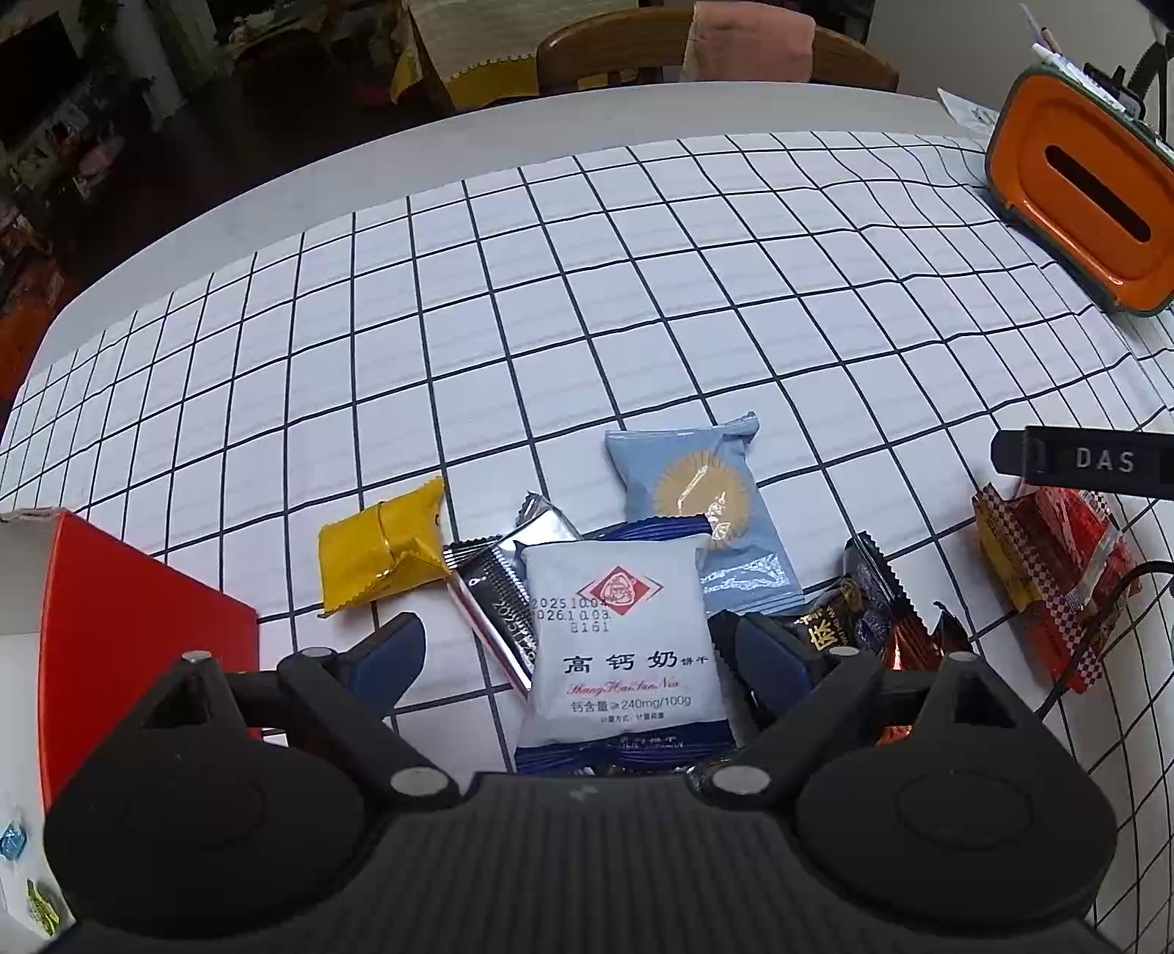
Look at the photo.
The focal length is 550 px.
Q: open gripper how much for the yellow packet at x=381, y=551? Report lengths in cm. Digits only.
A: 3.3
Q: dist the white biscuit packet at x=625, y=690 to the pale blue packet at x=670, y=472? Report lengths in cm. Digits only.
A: 8.3
